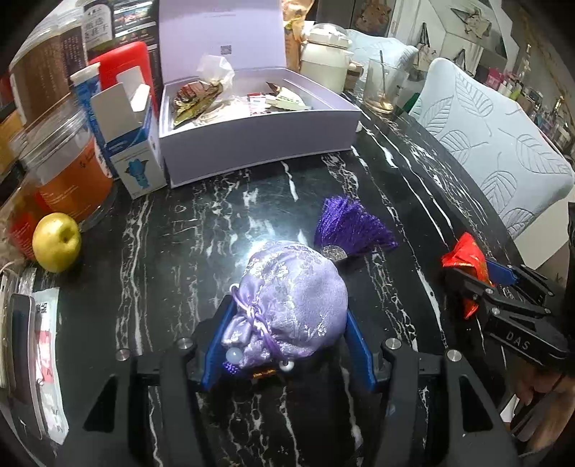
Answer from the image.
- pixel [329, 69] camera range: 31.1 cm.
- viewer distance to pixel [419, 281]: 16.3 cm.
- straight-line distance pixel [385, 77] to pixel [112, 147]: 45.3 cm.
